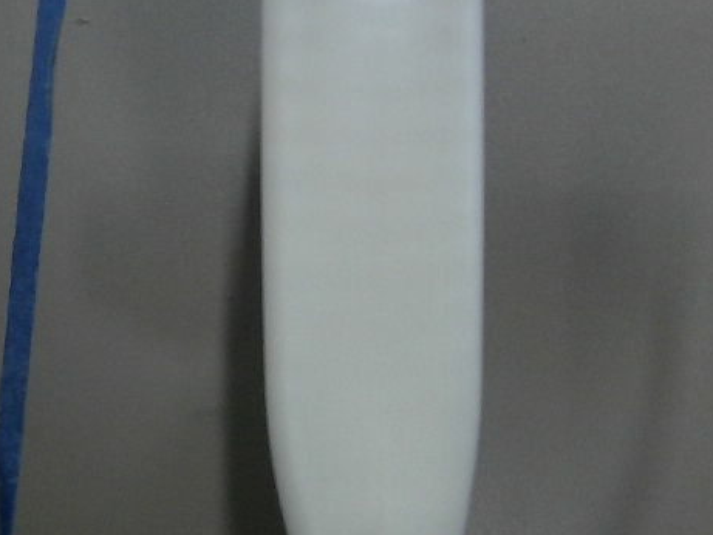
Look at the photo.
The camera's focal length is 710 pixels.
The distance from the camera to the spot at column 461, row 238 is 123 mm.
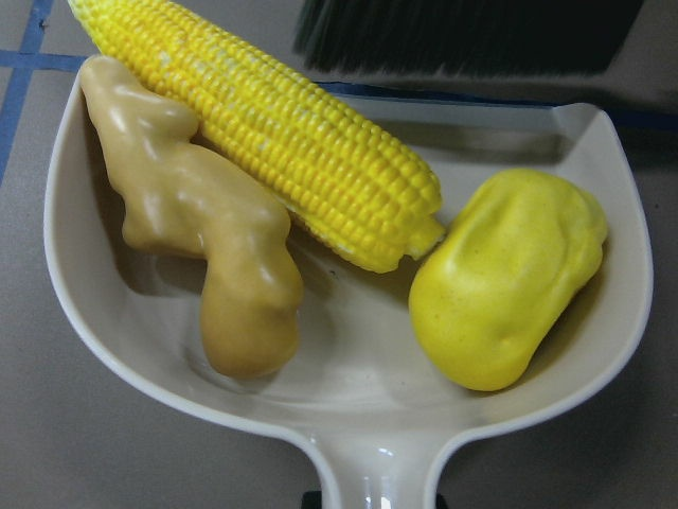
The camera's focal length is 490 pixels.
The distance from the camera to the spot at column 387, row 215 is 175 mm.
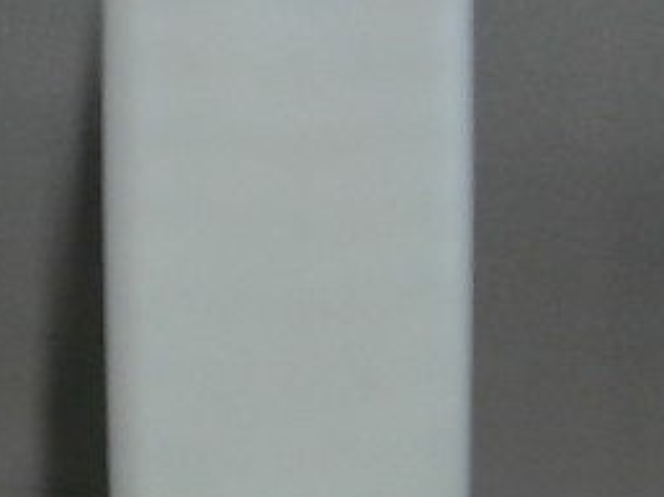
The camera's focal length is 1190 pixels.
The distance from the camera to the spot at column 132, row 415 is 133 mm.
